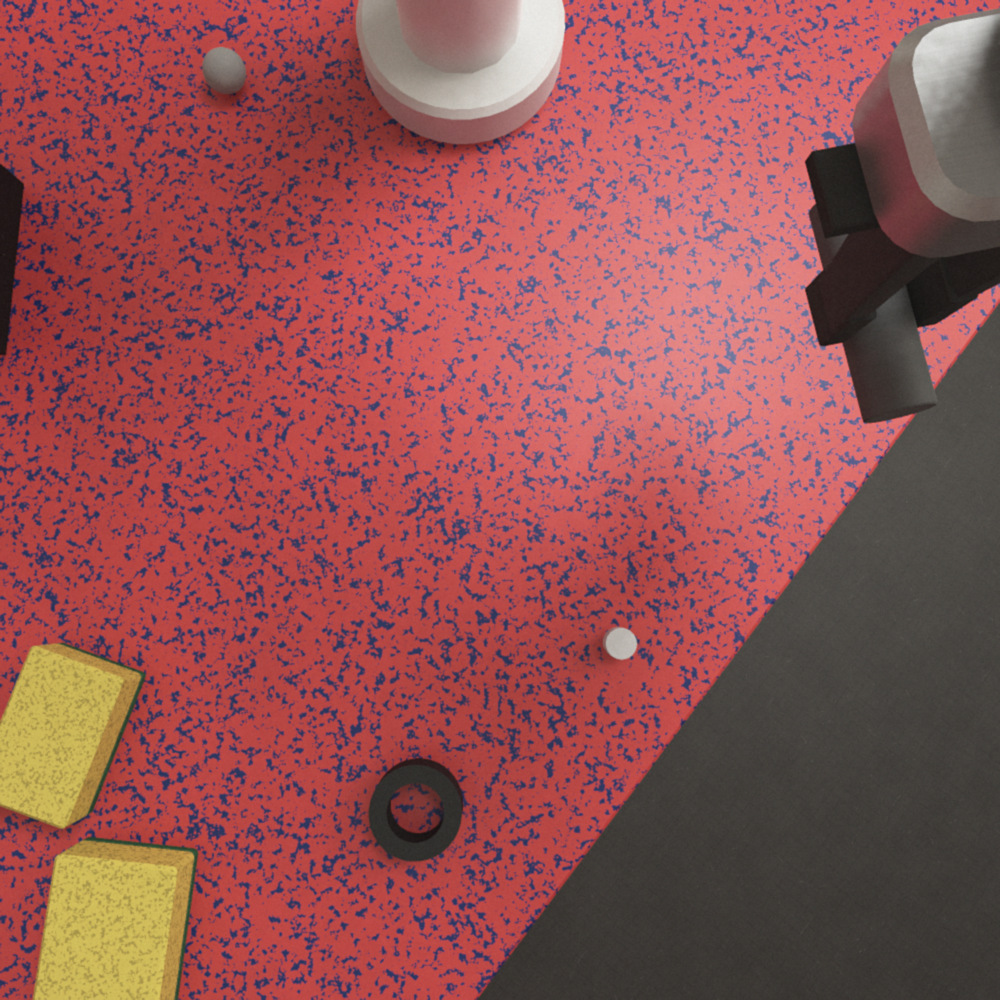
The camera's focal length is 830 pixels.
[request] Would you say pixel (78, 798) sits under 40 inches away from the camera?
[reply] yes
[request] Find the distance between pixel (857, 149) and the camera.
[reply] 8.0 inches
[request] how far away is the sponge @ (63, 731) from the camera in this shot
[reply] 17.7 inches
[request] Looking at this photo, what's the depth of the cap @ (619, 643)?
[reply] 18.7 inches
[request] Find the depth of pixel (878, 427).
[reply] 19.8 inches
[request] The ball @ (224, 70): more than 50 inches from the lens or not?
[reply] no
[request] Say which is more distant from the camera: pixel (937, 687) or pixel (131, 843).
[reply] pixel (937, 687)
